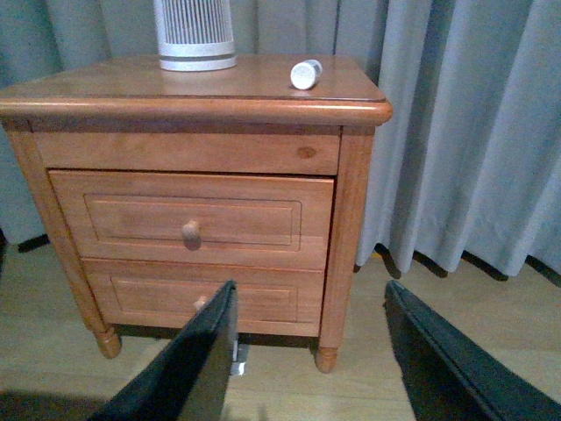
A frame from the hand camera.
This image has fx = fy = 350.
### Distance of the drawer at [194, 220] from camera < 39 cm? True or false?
false

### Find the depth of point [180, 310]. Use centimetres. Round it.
about 59 cm

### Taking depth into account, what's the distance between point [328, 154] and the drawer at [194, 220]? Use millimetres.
about 207 mm

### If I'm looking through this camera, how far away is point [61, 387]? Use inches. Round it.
about 25 in

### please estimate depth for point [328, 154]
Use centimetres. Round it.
about 42 cm

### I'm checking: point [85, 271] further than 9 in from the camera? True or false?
true

